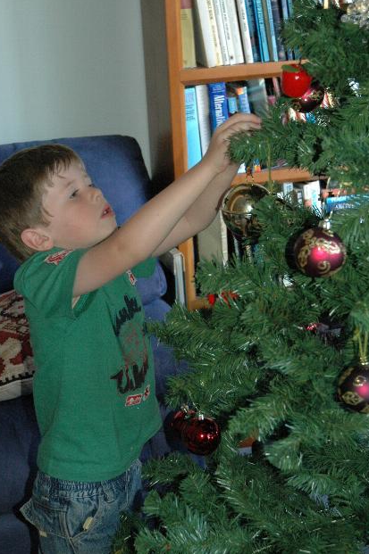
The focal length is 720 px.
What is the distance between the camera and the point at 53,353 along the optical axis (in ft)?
3.68

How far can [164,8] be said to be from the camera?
6.63ft

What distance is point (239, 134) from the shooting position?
885 mm

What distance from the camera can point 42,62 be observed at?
2.43 meters

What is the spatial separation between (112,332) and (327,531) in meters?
0.44

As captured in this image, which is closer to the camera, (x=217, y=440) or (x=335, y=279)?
(x=335, y=279)

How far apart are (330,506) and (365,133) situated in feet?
1.74

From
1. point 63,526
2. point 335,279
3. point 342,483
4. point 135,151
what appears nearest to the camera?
point 335,279

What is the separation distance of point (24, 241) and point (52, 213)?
66mm

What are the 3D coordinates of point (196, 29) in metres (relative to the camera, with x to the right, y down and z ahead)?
(0.03, -0.72, 2.11)

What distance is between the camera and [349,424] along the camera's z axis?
29.1 inches

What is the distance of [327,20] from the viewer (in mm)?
806

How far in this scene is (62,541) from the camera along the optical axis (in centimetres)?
113

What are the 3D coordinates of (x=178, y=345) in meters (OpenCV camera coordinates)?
(-0.01, 0.10, 1.03)

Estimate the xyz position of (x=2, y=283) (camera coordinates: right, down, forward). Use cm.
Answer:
(-53, 2, 208)

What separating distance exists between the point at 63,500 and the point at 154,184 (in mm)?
1534

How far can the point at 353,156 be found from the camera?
2.40 feet

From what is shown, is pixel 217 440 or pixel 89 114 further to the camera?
pixel 89 114

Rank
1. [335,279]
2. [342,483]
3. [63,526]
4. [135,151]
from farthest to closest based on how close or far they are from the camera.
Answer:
[135,151]
[63,526]
[342,483]
[335,279]

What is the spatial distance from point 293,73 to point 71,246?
0.48m

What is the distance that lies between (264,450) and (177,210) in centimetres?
35

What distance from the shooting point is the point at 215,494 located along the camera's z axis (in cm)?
98

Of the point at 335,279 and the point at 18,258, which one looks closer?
the point at 335,279
